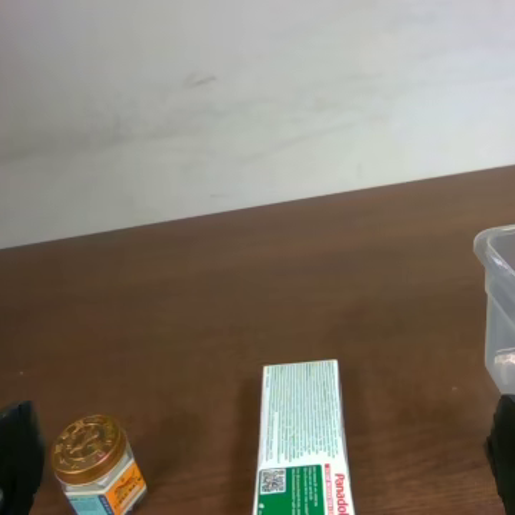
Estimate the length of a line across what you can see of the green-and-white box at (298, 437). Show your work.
Physical size ≈ 4.7 cm
Edge pixels: (261, 437), (344, 437)
Size in pixels = 344 - 261 = 83 px
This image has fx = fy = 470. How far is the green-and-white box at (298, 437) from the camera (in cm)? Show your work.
Depth = focal length · physical size / size in pixels = 470 · 4.7 / 83 = 26.6 cm
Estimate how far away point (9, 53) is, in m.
0.53
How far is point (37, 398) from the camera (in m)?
0.36
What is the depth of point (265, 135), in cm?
58.9
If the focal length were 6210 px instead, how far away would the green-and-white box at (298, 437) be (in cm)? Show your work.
Depth = focal length · physical size / size in pixels = 6210 · 4.7 / 83 = 351.7 cm
